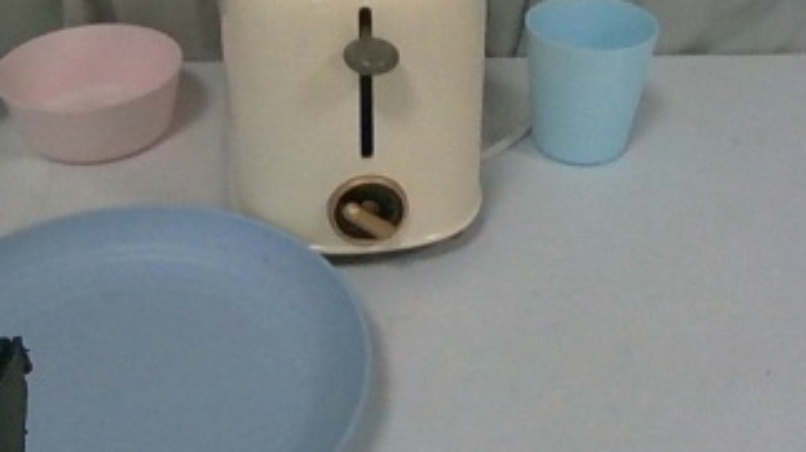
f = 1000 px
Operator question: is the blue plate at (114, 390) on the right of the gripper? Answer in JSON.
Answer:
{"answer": false}
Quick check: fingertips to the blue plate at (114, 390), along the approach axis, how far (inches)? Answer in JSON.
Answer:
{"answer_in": 9.9}
